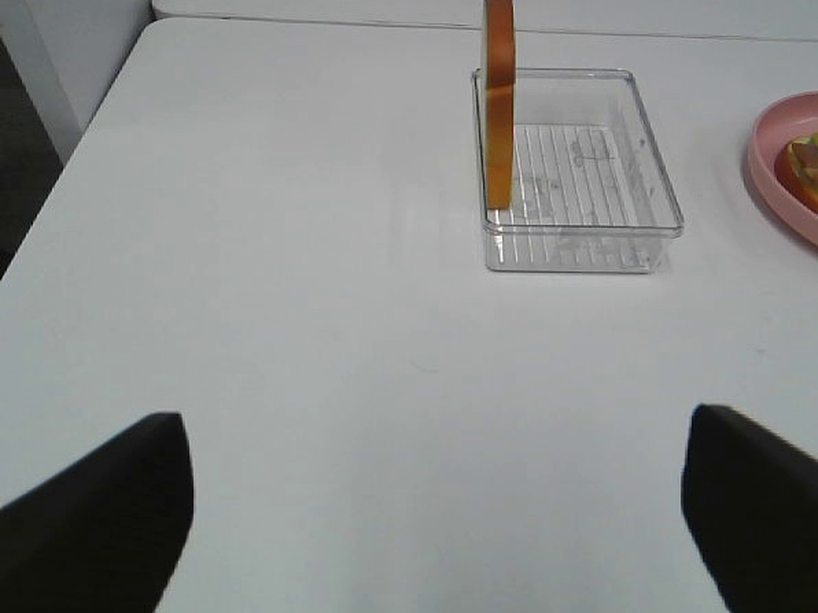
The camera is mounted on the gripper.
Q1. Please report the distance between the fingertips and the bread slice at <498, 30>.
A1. 386 mm.

